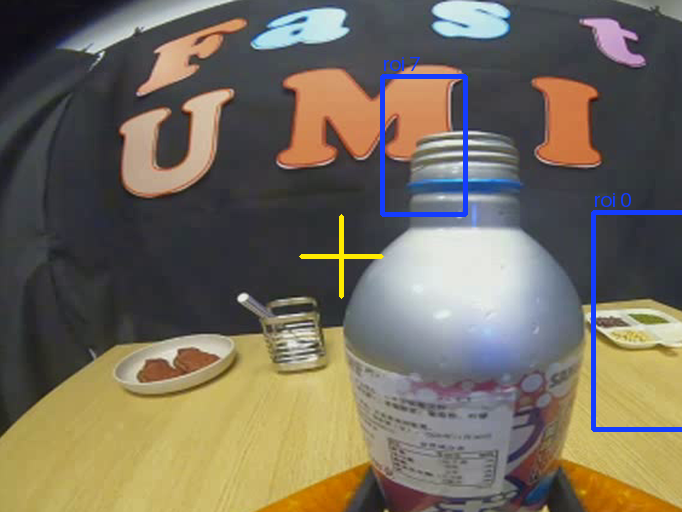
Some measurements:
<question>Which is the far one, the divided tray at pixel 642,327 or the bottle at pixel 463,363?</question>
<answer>The divided tray</answer>
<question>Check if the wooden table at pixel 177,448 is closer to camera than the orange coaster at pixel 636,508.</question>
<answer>No</answer>
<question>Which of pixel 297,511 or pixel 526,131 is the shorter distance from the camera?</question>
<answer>Pixel 297,511</answer>
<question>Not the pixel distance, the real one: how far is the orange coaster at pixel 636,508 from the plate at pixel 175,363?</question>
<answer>About 611 mm</answer>
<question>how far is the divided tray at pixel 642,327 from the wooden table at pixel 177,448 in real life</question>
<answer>About 648 mm</answer>
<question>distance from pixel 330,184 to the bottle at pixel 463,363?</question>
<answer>About 632 mm</answer>
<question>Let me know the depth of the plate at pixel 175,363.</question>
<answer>About 559 mm</answer>
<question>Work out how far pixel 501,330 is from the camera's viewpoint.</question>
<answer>About 76 mm</answer>
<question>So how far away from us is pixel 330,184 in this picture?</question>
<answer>About 683 mm</answer>
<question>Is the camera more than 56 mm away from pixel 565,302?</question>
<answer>Yes</answer>
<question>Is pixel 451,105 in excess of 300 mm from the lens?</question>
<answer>Yes</answer>
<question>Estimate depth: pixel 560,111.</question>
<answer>About 615 mm</answer>
